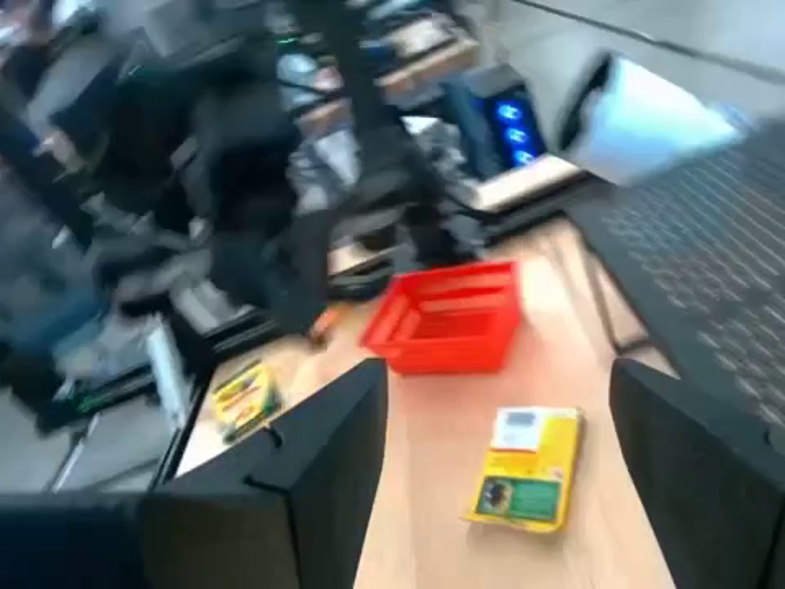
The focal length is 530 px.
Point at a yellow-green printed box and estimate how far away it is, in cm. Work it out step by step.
Pixel: (527, 468)
Edges: (485, 458), (572, 473)
Span in pixels = √((572 − 485)² + (473 − 458)²) = 88 px
Actual span ≈ 7.0 cm
Distance = focal length × actual span / span in pixels = 530 × 7.0 / 88 = 42.2 cm
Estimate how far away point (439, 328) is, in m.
0.591
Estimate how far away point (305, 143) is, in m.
0.315
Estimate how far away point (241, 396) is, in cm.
63.0
